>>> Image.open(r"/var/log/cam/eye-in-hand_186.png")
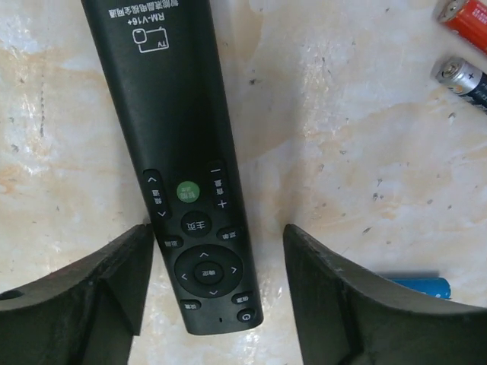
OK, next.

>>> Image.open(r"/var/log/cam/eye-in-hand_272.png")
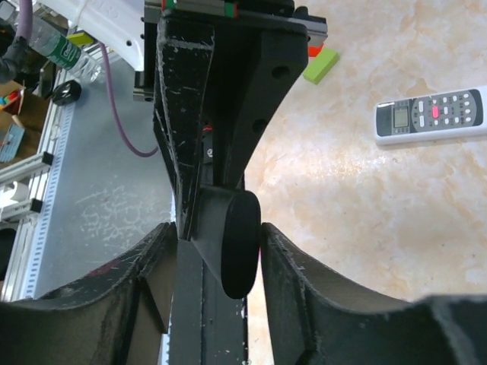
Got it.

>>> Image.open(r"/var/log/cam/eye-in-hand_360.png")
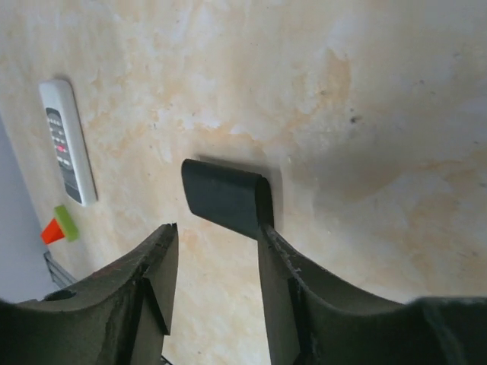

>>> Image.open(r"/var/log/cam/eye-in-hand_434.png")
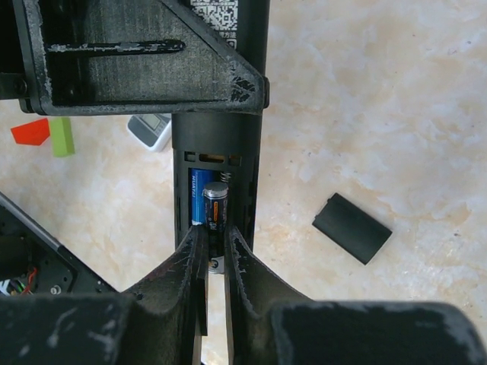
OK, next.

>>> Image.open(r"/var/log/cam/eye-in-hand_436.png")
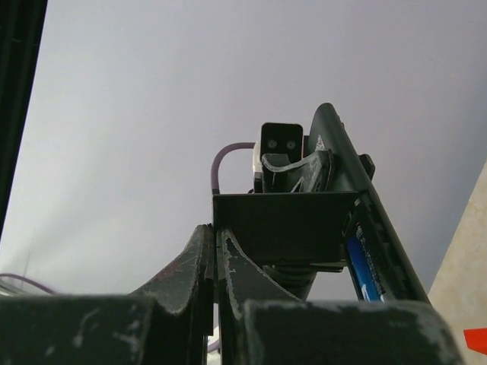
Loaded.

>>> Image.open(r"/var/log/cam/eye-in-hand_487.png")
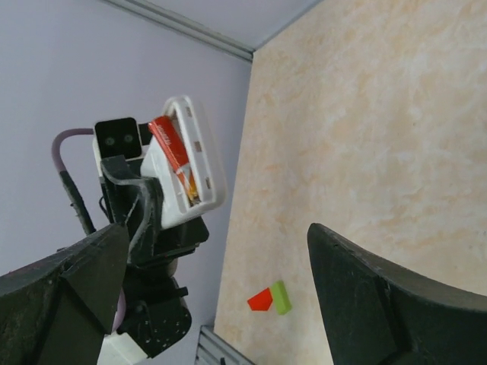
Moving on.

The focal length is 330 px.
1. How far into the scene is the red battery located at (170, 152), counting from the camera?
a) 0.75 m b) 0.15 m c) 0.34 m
b)
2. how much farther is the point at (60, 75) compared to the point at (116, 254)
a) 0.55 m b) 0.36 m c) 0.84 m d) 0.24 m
a)
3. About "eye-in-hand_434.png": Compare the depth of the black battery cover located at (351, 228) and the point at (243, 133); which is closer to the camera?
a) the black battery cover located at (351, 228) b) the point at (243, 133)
b)
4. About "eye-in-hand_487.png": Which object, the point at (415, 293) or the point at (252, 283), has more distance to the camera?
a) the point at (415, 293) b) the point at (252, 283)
b)
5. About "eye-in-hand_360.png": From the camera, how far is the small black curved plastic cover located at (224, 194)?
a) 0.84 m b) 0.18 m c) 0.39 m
b)
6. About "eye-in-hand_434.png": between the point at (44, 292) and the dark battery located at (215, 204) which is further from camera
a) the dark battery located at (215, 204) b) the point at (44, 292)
b)
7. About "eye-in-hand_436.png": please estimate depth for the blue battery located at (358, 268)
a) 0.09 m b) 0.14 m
b)
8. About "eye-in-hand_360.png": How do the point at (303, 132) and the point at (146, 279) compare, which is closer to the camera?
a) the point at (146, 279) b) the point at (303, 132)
a)
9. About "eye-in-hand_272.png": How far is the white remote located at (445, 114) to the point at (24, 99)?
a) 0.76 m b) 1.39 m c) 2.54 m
c)
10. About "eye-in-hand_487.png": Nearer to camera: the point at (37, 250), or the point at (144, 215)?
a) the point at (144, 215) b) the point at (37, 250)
a)
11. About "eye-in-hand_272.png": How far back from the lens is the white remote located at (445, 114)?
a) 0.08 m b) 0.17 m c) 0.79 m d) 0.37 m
d)
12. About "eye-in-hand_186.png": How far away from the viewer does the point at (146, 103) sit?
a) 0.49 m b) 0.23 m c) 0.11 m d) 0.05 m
c)
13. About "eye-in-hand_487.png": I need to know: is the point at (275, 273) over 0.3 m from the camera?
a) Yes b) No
a)
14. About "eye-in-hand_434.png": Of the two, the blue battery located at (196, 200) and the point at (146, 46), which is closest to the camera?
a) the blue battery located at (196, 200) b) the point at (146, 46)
b)
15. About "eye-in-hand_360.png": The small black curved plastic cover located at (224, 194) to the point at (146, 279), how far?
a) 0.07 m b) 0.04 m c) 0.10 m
c)
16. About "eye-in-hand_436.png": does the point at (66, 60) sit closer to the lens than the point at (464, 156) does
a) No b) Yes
a)
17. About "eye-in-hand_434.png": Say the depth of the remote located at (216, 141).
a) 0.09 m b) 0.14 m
b)
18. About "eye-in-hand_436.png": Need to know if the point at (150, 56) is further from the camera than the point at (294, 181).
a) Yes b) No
a)
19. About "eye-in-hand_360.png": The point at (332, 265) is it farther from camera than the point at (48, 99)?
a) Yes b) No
b)
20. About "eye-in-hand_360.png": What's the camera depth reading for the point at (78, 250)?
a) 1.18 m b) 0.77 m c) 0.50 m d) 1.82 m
c)
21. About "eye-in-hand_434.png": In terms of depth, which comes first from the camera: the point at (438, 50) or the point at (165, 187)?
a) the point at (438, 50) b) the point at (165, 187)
a)
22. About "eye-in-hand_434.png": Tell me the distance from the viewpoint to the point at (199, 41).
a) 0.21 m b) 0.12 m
b)
